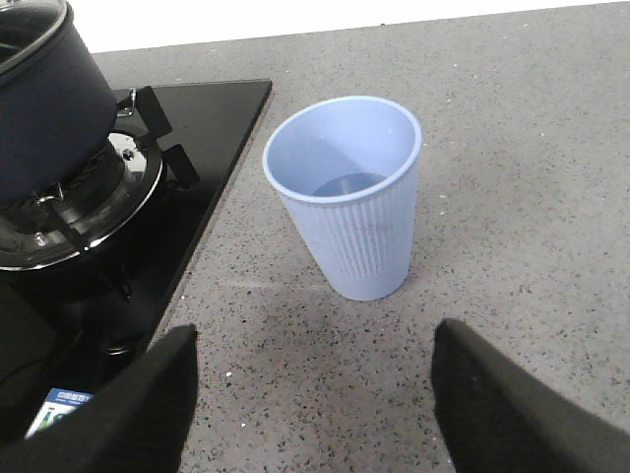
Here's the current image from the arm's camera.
Which direction, right or left, would you tug the metal-rimmed lid to get it nearer the middle of the image? Answer: right
Suppose a gust pushed the metal-rimmed lid leftward in the camera's view. Would that bring it nearer to the cup side to side? Answer: no
Hit the pot at <57, 101> from its right side, as seen in the image: would it move toward the picture's middle? Answer: no
If this photo were flipped upside down, would the cup appear above the metal-rimmed lid? Answer: yes
With y pointing up, when moving the mouse from the metal-rimmed lid to the cup, is the vertical offset positive or negative? Answer: negative
